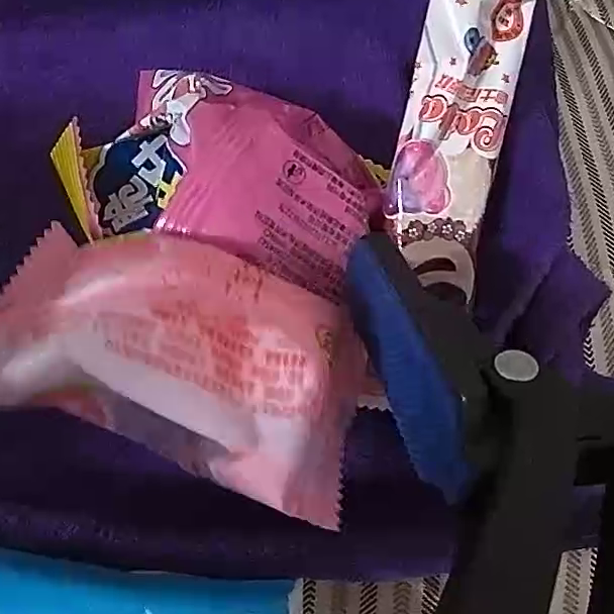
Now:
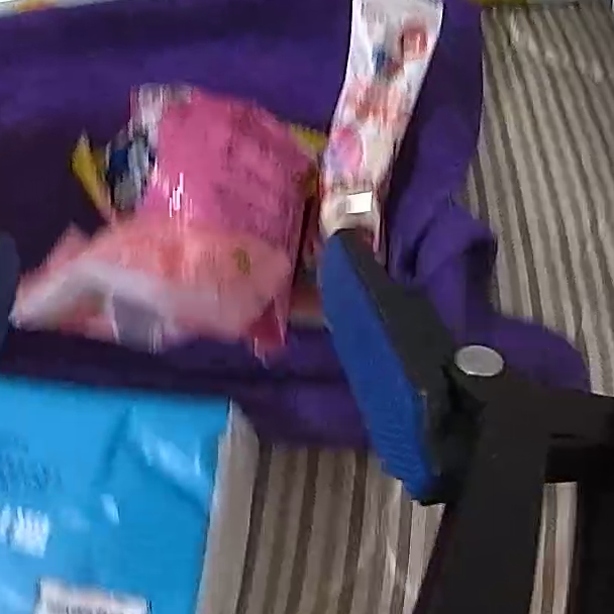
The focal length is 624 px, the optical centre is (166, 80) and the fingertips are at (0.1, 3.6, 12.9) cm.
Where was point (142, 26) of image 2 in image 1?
out of view
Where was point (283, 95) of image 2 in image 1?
[302, 75]
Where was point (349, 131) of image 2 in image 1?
[430, 144]
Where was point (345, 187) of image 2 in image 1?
[423, 226]
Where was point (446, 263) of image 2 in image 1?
[564, 340]
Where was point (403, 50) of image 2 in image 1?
[497, 29]
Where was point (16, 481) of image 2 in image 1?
out of view
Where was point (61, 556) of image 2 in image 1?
out of view
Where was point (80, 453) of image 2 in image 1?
out of view
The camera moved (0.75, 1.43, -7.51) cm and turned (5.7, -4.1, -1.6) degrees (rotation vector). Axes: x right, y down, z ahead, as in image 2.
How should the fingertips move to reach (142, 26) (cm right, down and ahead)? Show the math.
Same point in image 1: out of view, so can't triangulate
Depth: about 32.7 cm
Right of the camera = (x - centre x) * depth / focal length = (142 - 166) * 32.7 / 624 = -1.3 cm
Down from the camera = (y - centre y) * depth / focal length = (26 - 80) * 32.7 / 624 = -2.8 cm
Offset = (right, down, depth) - fingertips = (-1.3, -2.8, 32.7) - (0.1, 3.6, 12.9) = (-1.4, -6.4, 19.8) cm
Between the fingers? no
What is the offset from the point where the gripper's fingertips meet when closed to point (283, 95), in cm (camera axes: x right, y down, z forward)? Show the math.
Same point in image 1: (302, 75)
Lens distortion: small
Without the rotation = (302, 75) rotated by (-5.7, 4.1, 1.6) degrees = (350, 142)
Parallax in x = 350 - 283 = 67 px
Pixels from centre = 350 - 166 = 184 px
Depth = (focal length * move right - pixels from centre * move ahead) / parallax = (624 * 0.75 - 184 * (-7.51)) / 67 = (468 - (-1381.84)) / 67 = 1849.84 / 67 = 27.6 cm
Right of the camera = (x - centre x) * depth / focal length = (283 - 166) * 27.6 / 624 = 5.2 cm
Down from the camera = (y - centre y) * depth / focal length = (95 - 80) * 27.6 / 624 = 0.7 cm
Offset = (right, down, depth) - fingertips = (5.2, 0.7, 27.6) - (0.1, 3.6, 12.9) = (5.1, -2.9, 14.7) cm
Between the fingers? no
